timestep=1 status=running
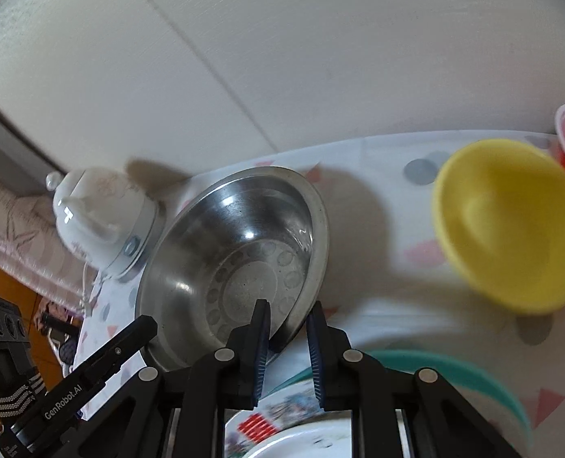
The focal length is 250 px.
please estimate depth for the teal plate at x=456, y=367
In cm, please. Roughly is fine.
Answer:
10
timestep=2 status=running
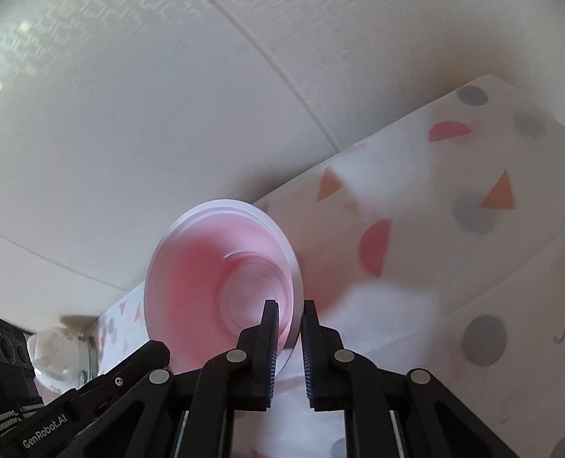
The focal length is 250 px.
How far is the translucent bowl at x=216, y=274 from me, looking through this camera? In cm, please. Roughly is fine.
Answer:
18
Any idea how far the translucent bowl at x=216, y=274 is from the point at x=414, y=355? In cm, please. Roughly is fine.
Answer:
15
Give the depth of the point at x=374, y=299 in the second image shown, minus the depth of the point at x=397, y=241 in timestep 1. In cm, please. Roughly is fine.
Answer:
-2
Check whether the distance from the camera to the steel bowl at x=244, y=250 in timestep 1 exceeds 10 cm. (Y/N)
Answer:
Y
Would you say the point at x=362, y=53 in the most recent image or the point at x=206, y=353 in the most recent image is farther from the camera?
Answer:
point at x=362, y=53 in the most recent image
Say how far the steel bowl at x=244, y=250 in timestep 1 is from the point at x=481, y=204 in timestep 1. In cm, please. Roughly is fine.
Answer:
19
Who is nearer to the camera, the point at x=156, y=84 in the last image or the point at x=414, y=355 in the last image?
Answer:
point at x=414, y=355 in the last image
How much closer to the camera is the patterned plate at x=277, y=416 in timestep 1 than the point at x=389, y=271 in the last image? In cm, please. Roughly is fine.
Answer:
3
